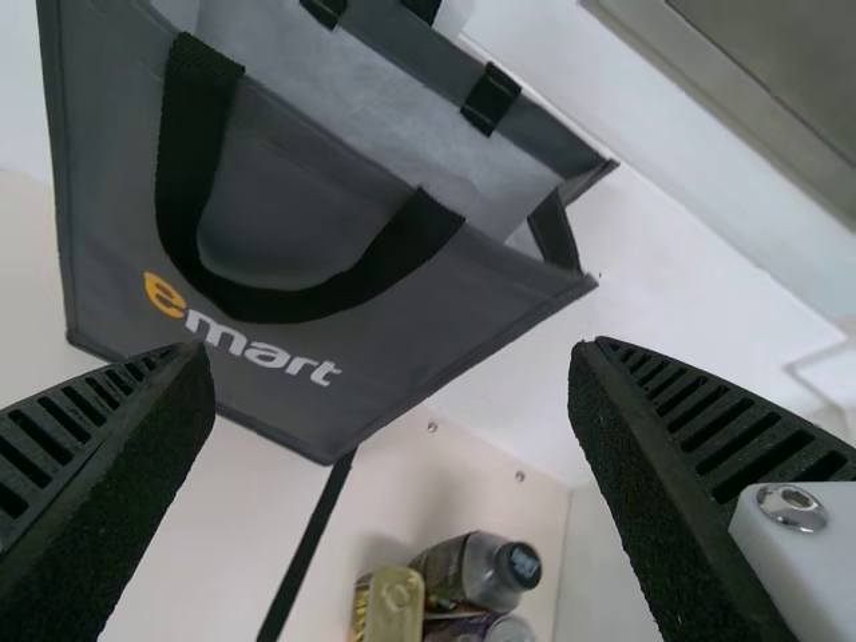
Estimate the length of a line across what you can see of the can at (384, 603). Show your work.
Physical span ≈ 6.7 cm
Endpoints: (353, 603), (423, 603)
Span in the image = 423 - 353 = 70 px
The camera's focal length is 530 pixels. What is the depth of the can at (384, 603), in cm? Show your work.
Distance from the camera = focal length · physical span / span in the image = 530 · 6.7 / 70 = 50.7 cm
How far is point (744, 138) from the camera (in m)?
0.480
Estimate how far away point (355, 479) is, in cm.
58.1
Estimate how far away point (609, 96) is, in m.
0.487
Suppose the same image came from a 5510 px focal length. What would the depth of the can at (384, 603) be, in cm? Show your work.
Distance from the camera = focal length · physical span / span in the image = 5510 · 6.7 / 70 = 527.4 cm
